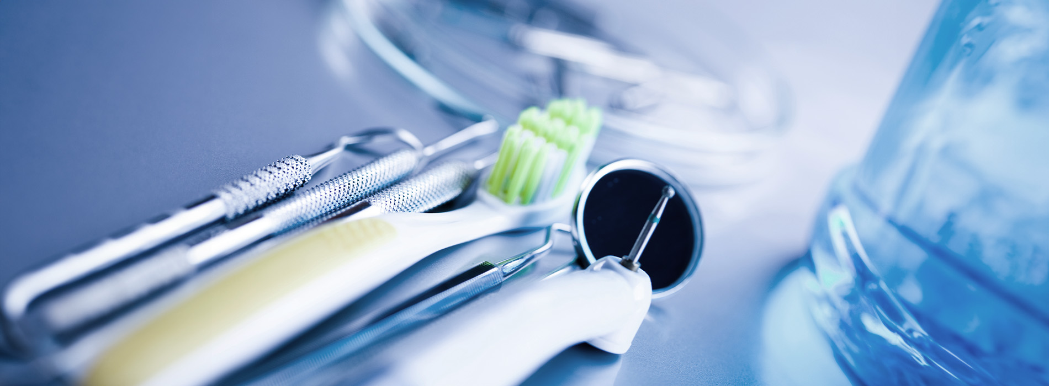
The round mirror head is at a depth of 12.4 centimeters.
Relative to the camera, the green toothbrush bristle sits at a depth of 11.7 centimeters.
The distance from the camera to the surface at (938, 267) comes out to 11.5 centimeters.
